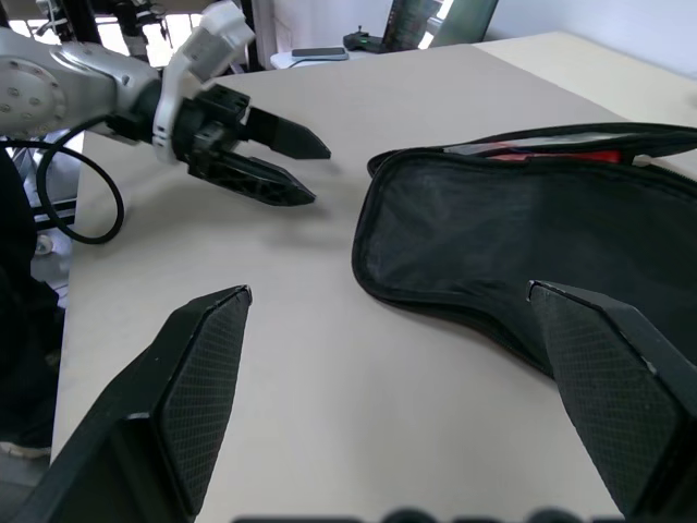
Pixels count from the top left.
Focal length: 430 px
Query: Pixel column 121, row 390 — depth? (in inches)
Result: The camera is 2.4 in from pixel column 121, row 390.
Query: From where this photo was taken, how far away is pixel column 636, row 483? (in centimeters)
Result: It's roughly 6.7 cm from the lens.
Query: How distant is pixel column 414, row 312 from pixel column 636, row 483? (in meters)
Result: 0.207 m
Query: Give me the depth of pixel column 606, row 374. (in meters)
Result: The depth is 0.074 m.
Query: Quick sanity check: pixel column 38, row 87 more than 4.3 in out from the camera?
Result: yes
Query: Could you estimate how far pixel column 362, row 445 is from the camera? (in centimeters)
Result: Pixel column 362, row 445 sits about 21.0 cm away.
